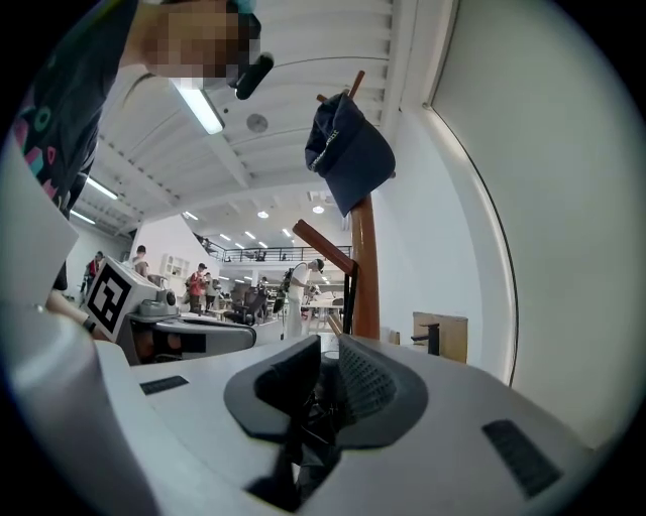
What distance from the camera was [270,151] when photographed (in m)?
1.79

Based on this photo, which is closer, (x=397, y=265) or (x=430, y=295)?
(x=430, y=295)

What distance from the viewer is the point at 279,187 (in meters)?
2.17

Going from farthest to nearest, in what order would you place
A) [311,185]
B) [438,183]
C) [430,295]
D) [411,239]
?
[311,185]
[411,239]
[430,295]
[438,183]

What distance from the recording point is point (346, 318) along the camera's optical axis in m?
0.16

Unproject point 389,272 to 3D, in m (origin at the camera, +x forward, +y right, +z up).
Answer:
(1.872, 0.802, -0.170)

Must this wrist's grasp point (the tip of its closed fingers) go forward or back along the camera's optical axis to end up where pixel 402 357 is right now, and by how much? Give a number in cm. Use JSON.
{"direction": "back", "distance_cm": 4.0}

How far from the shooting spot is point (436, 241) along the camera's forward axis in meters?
0.84

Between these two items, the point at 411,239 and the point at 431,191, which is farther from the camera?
the point at 411,239

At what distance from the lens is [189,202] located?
2382 mm

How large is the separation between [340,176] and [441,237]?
880mm

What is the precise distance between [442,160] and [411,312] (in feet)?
3.78

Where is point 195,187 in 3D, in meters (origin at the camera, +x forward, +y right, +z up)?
(2.294, -2.579, 1.409)

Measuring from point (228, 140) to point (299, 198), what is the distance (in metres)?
2.07

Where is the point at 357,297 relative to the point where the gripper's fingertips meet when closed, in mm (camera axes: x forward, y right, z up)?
(66, 43, 8)

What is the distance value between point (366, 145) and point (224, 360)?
10.48 inches

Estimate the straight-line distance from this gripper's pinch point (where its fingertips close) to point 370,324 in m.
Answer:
0.08

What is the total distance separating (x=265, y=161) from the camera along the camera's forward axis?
6.433 feet

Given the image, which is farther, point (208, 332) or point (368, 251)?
point (368, 251)

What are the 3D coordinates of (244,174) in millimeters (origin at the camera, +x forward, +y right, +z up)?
(2037, -1272, 1320)

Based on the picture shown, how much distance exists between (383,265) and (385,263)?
0.317ft

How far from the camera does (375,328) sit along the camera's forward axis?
16.3cm

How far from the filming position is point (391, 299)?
1.75 meters

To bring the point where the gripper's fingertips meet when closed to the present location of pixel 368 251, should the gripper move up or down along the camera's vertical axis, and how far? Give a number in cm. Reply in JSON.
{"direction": "up", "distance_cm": 6.3}

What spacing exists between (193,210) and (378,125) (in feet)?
11.94

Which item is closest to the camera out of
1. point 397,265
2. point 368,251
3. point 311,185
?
point 368,251

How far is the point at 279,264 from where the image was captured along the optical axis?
145.22 inches
